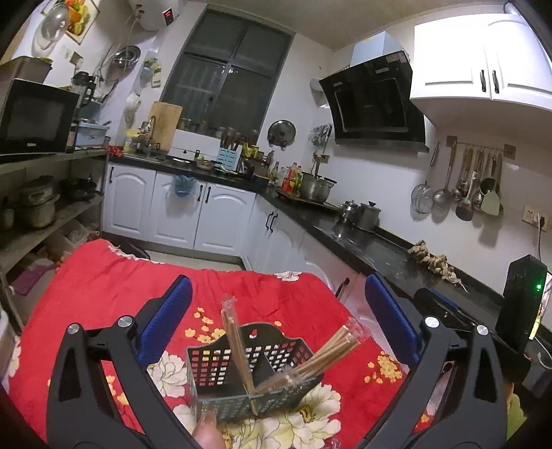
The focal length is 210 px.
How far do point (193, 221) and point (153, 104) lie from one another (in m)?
1.262

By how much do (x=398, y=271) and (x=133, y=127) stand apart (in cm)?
232.3

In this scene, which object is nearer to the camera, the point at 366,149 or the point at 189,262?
the point at 366,149

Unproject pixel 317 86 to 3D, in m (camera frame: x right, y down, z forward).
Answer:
(0.469, -1.503, 2.029)

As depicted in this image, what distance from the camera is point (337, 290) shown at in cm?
68.2

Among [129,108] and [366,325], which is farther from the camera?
[129,108]

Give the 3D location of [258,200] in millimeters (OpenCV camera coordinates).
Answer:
(-130, -152, 1660)

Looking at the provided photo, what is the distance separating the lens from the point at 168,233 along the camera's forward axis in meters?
1.578

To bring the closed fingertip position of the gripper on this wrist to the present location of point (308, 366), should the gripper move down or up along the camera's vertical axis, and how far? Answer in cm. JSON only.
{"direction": "down", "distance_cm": 16.4}

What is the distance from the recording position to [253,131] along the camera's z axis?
2138mm

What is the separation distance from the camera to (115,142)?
1.411 m

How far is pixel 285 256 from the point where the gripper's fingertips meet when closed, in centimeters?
101.2

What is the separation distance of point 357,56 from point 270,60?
123.5 cm

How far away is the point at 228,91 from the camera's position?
1971 millimetres

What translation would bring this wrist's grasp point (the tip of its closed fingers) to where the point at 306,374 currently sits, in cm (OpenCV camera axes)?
(4.3, 17.9, 10.6)

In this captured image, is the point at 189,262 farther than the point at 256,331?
Yes

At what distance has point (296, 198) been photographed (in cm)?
131.7

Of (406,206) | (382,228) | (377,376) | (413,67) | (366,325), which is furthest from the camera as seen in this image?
(382,228)

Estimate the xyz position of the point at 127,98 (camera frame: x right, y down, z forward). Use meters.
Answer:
(-1.298, -1.057, 1.293)

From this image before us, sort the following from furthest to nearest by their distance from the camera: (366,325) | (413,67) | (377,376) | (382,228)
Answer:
(382,228) → (413,67) → (366,325) → (377,376)

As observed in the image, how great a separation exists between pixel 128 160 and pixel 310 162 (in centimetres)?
168.7

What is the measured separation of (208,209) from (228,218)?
176 millimetres

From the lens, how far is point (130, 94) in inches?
52.06

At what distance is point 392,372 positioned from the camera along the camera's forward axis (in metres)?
0.346

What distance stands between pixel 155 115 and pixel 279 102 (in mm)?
1301

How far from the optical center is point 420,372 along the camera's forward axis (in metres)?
0.042

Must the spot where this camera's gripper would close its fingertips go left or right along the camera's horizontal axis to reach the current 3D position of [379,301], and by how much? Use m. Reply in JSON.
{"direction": "right", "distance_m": 0.051}
